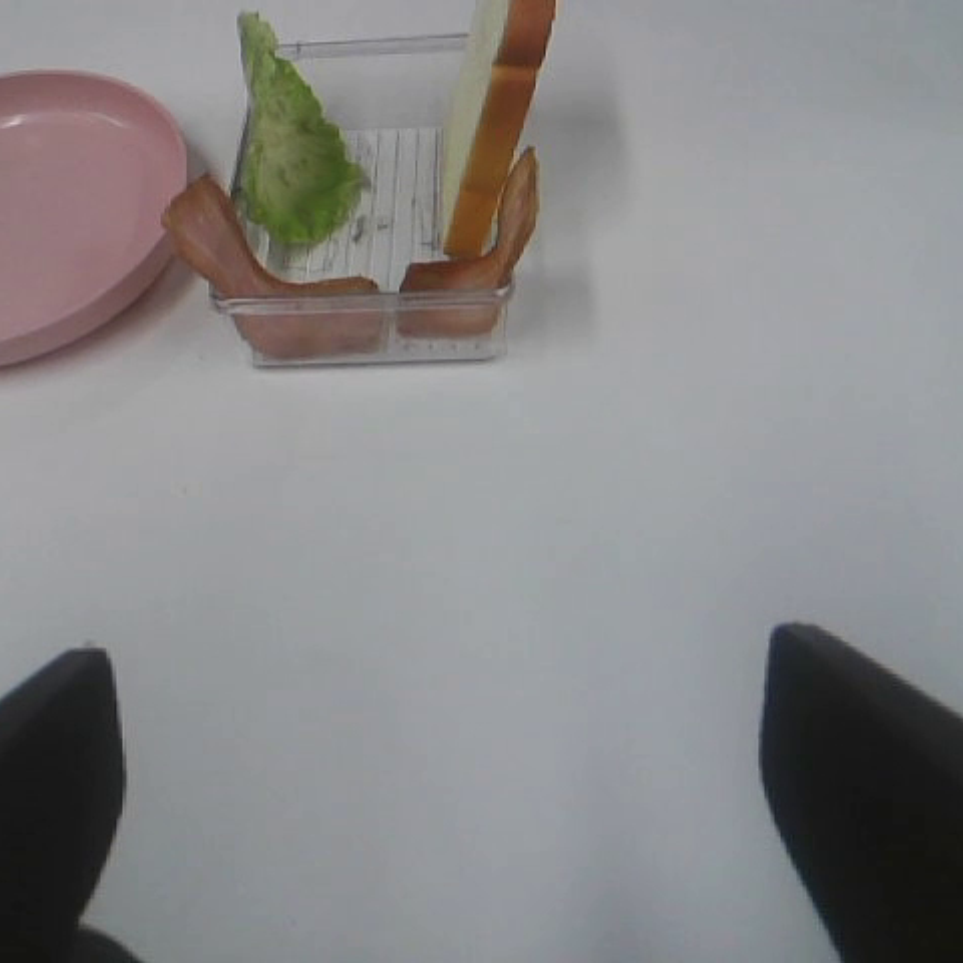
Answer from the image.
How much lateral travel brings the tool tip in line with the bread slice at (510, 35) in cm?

Right by 3.9 centimetres

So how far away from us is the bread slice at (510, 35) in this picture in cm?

Roughly 39.6 centimetres

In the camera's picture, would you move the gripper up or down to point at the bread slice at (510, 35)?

Up

